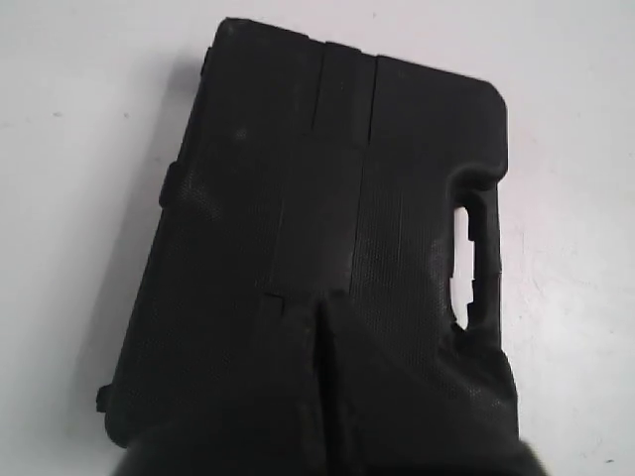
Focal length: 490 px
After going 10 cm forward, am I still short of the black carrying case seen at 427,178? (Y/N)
Y

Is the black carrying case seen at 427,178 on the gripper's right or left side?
right

